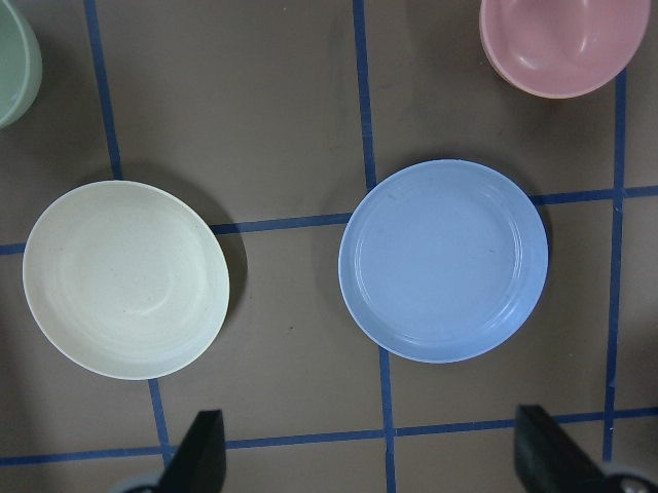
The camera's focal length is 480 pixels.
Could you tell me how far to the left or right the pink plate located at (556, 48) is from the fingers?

19.3 cm right.

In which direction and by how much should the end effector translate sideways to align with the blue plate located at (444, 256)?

10.1 cm right.

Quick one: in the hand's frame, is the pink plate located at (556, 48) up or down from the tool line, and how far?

21.3 cm up.

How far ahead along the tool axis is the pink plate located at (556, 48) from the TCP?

About 29.2 cm.

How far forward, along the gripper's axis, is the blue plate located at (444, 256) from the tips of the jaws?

About 32.2 cm.

